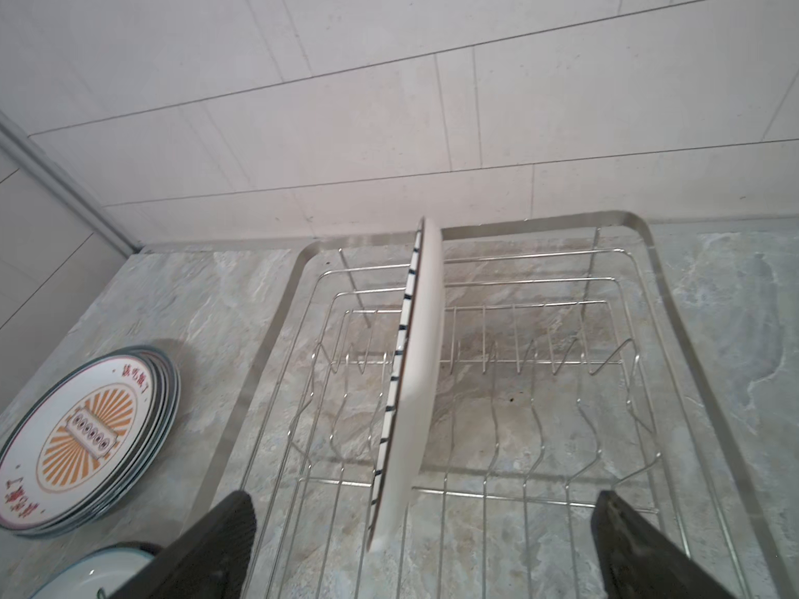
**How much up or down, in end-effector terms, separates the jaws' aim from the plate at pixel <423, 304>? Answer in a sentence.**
Go 1.7 cm up.

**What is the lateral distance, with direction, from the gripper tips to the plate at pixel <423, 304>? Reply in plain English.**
0.6 cm right to line up with the plate at pixel <423, 304>.

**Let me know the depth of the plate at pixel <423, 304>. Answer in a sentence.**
I'd say 16.3 cm.

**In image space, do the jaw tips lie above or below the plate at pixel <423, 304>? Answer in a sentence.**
In the photo, the jaw tips are below the plate at pixel <423, 304>.

